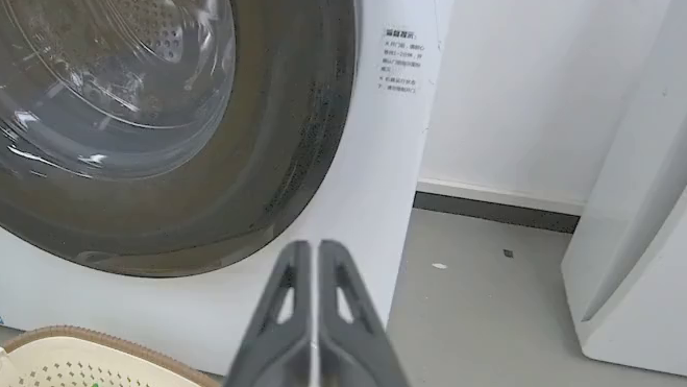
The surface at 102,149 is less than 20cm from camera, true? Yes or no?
No.
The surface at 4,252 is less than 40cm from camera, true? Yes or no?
No.
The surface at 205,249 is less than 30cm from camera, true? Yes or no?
No.
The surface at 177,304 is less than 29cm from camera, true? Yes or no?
No.
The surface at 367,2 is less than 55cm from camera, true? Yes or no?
Yes.
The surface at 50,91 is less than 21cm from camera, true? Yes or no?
No.
